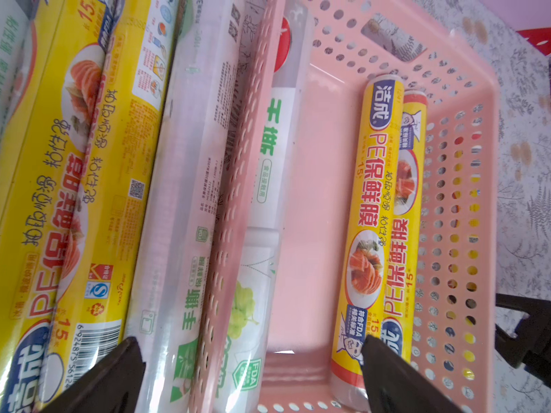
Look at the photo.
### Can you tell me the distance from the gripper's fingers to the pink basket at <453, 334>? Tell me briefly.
Around 9.7 inches, I'd say.

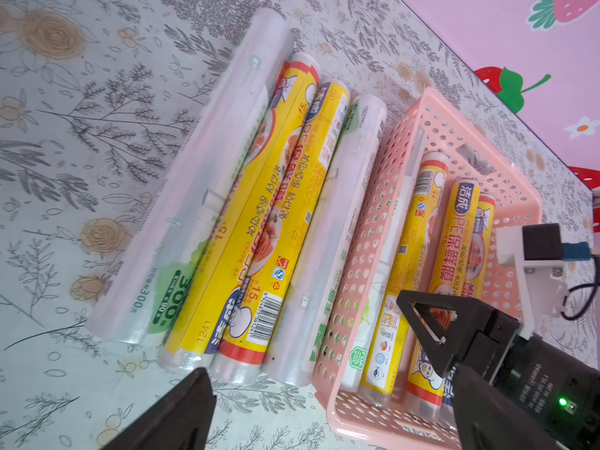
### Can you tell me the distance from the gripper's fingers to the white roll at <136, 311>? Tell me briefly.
Around 6.0 inches, I'd say.

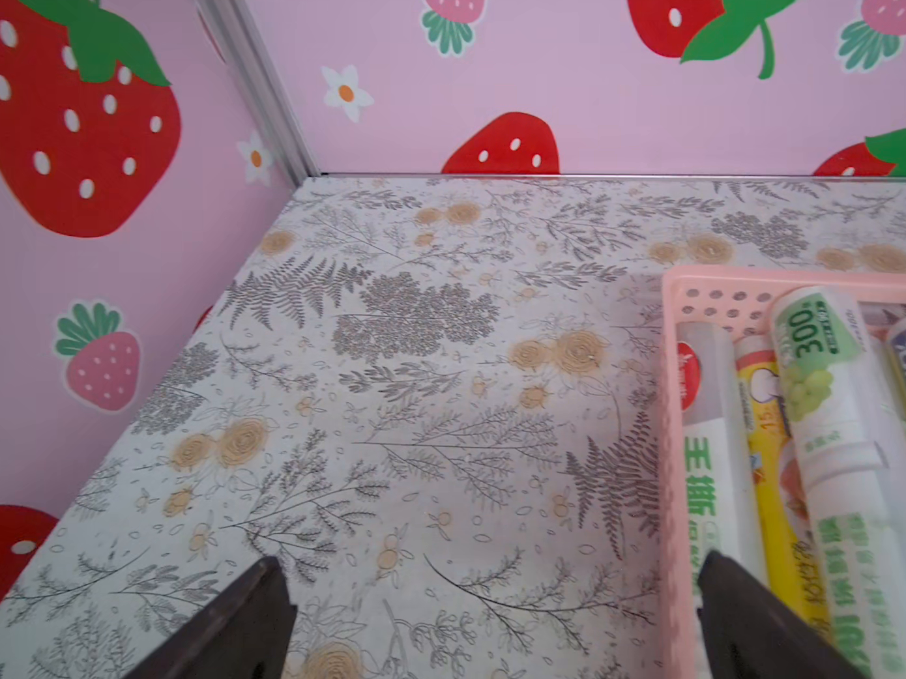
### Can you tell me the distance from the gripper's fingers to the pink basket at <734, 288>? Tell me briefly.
Around 10.2 inches, I'd say.

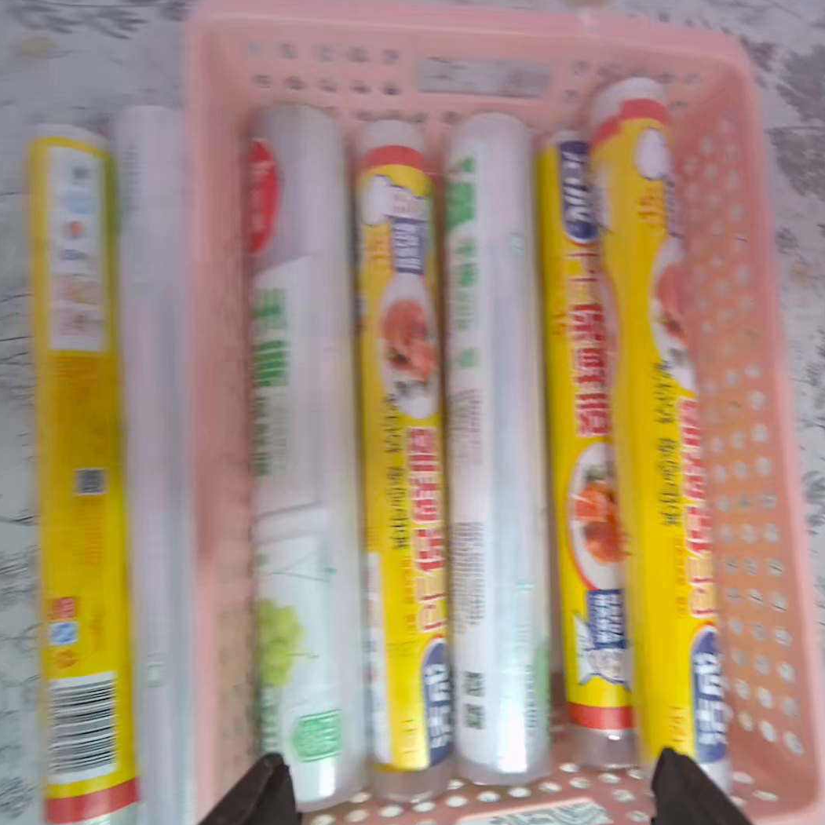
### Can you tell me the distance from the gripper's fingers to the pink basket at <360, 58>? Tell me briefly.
Around 10.8 inches, I'd say.

